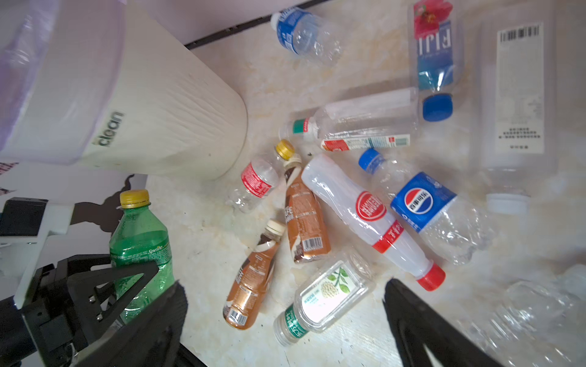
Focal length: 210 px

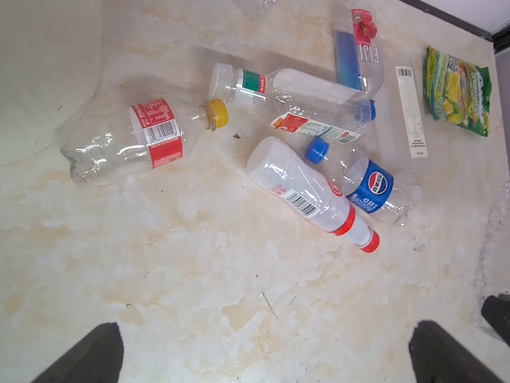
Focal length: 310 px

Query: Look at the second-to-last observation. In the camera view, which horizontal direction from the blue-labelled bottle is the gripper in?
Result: left
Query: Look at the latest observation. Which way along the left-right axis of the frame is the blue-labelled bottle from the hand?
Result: right
